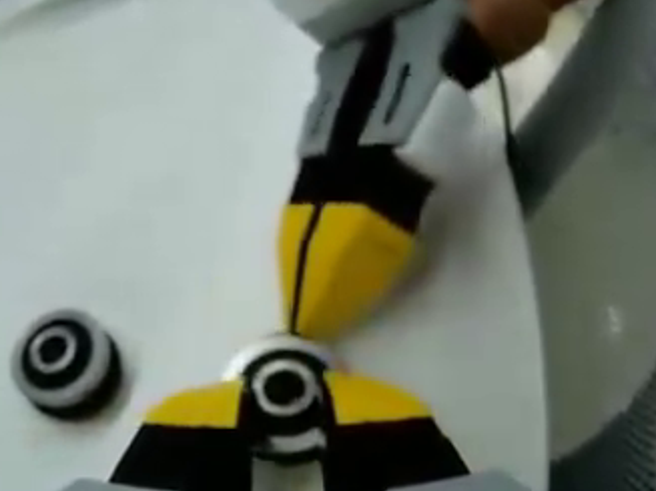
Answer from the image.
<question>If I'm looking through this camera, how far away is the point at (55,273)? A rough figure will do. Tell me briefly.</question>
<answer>The point at (55,273) sits 177 mm from the camera.</answer>
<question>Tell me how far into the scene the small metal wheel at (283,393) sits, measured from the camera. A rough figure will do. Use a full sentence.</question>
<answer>From the lens, the small metal wheel at (283,393) is about 130 mm away.</answer>
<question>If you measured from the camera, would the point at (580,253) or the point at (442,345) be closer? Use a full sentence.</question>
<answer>Looking at the point at (580,253) and the point at (442,345), the camera sits closer to the point at (442,345).</answer>
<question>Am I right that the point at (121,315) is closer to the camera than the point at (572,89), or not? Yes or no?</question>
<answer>yes</answer>
